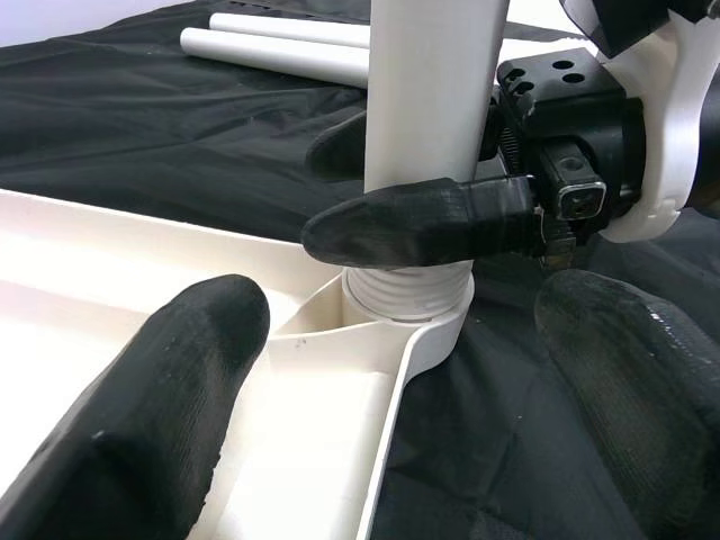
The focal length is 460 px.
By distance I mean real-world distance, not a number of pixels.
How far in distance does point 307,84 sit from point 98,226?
10.24 inches

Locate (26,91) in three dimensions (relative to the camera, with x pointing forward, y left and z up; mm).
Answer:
(384, 288, 151)

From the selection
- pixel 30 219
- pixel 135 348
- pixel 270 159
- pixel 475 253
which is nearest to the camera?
pixel 135 348

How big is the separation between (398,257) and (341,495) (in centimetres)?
7.9

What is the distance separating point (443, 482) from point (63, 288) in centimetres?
18.7

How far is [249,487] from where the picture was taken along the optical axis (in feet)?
0.483

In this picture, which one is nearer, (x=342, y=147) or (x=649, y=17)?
(x=649, y=17)

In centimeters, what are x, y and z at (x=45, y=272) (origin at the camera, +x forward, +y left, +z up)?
(21.6, 15.3, -0.2)

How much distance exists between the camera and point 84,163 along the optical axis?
312 mm

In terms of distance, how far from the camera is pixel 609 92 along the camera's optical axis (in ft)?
0.411

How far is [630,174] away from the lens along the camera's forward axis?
0.131 metres

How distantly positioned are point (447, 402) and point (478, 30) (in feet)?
0.449

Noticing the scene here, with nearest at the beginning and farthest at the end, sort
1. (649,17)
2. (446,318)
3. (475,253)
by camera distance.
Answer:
(649,17)
(475,253)
(446,318)

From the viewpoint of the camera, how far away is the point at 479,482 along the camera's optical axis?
0.163 m

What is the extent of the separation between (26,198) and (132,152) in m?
0.115

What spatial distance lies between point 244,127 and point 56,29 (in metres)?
0.335

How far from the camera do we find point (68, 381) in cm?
17.5

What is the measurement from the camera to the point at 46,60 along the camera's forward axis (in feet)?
1.442

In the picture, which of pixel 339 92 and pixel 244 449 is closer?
pixel 244 449

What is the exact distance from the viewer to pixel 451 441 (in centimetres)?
17.5

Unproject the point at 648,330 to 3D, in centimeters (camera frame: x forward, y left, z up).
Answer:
(6.7, -4.3, -0.9)

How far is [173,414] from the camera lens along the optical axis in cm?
6.1

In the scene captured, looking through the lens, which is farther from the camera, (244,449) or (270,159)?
(270,159)
